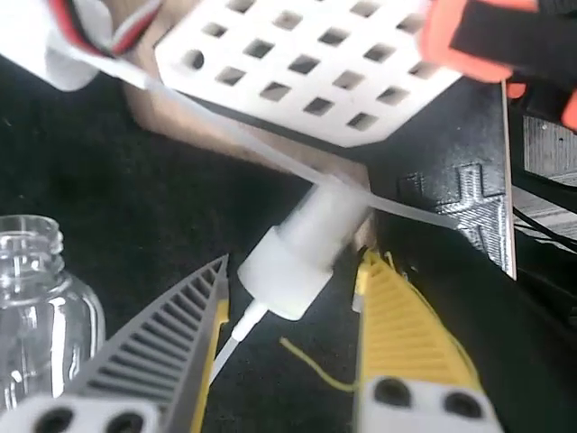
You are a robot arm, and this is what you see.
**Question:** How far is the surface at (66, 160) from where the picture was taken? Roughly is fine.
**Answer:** around 0.13 metres

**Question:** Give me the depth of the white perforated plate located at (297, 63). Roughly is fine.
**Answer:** around 0.10 metres

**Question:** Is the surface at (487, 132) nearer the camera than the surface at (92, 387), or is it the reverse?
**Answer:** the surface at (92, 387)

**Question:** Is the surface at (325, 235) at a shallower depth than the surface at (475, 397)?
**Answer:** no

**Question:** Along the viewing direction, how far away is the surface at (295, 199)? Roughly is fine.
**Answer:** around 0.13 metres

